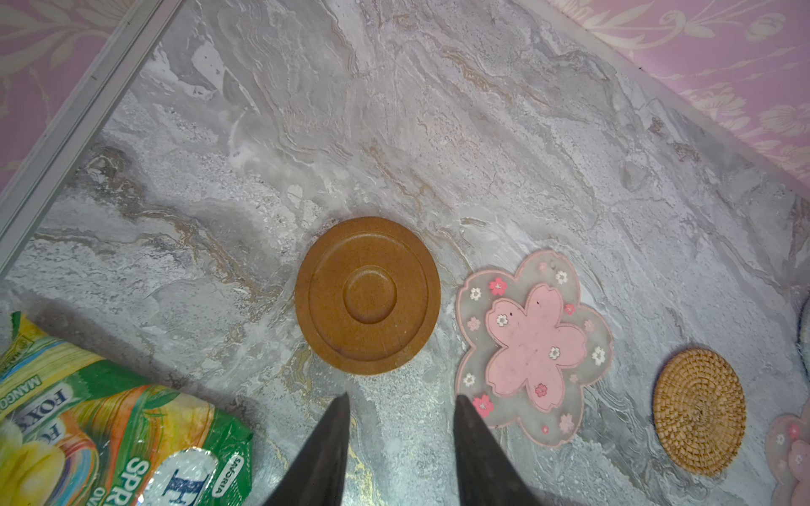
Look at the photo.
### Give me the width of the brown disc coaster located at column 367, row 287, please. Round it. Reply in plain English.
0.11 metres, roughly.

### Nearer to camera: the rattan coaster located at column 698, row 403, or the brown disc coaster located at column 367, row 287? Reply in plain English.
The brown disc coaster is closest.

